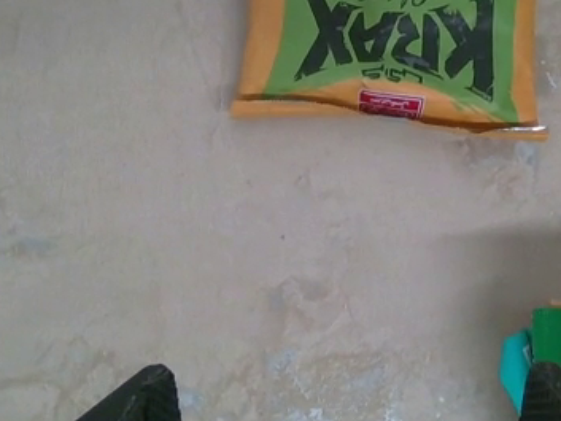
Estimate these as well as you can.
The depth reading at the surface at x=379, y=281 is 12.7 in.
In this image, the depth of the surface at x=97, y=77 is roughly 12.8 in.
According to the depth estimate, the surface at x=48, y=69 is 12.8 in from the camera.
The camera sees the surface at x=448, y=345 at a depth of 12.6 in.
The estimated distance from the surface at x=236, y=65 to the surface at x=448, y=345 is 7.3 in.
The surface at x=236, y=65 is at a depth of 12.9 in.
